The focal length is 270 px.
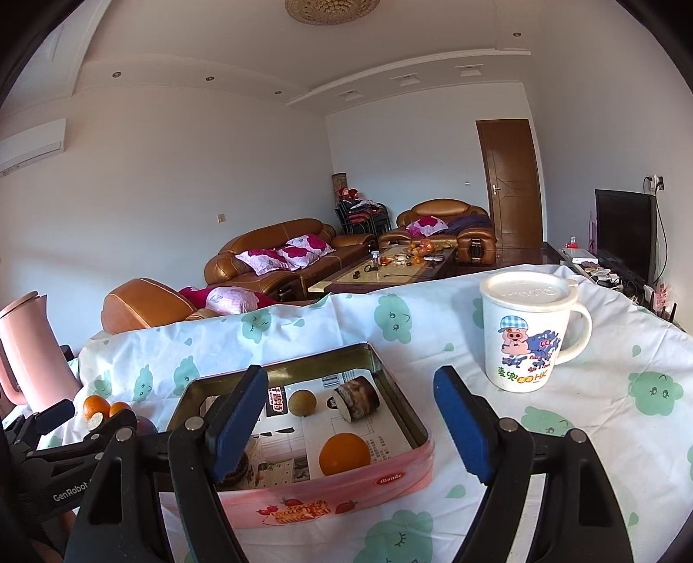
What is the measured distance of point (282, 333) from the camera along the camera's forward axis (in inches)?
12.50

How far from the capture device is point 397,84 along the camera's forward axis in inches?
129.31

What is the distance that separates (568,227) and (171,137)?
4.70 metres

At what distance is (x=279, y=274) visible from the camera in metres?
2.31

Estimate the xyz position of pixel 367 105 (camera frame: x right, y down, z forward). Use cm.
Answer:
(35.7, -313.3, 399.5)

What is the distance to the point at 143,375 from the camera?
30.3 cm

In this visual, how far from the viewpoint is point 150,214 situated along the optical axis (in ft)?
6.47

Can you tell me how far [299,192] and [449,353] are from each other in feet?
12.95

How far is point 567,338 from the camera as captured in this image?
0.22 meters

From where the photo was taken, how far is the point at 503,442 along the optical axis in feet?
0.19

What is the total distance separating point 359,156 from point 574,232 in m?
3.60

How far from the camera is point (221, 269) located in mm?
2415

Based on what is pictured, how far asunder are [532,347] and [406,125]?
4615mm

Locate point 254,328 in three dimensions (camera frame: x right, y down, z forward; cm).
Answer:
(-11.9, 5.9, 32.5)

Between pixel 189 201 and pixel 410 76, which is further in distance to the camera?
pixel 410 76

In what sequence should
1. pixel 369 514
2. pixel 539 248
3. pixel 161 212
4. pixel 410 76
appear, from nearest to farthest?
pixel 369 514 → pixel 161 212 → pixel 410 76 → pixel 539 248

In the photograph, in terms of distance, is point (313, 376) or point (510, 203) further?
point (510, 203)

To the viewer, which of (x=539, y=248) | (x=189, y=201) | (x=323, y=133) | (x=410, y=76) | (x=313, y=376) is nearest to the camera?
(x=313, y=376)

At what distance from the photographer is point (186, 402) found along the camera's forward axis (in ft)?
0.69

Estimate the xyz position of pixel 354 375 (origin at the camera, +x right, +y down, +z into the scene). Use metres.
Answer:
(0.008, 0.100, 0.274)

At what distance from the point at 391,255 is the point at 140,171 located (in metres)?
2.52

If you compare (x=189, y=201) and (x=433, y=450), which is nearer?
(x=433, y=450)

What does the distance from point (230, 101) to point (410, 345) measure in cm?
372.7
